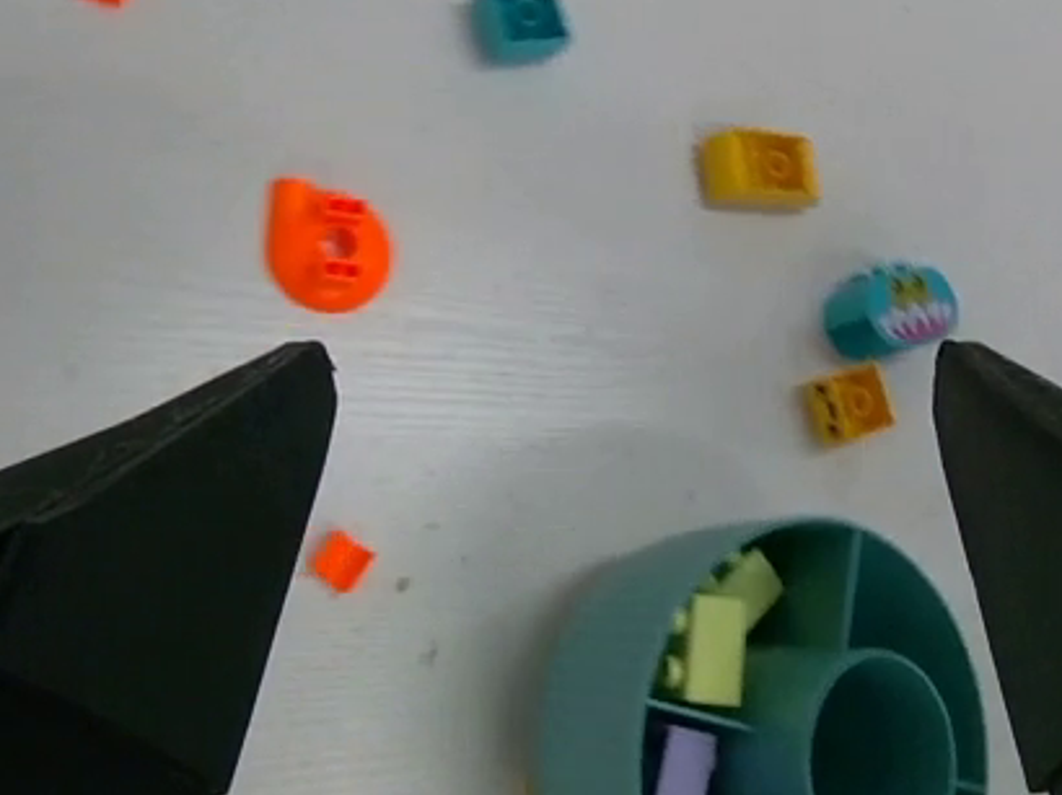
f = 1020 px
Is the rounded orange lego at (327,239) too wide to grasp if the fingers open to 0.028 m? yep
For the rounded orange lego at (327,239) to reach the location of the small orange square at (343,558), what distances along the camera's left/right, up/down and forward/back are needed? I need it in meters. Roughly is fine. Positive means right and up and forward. 0.02, -0.11, -0.03
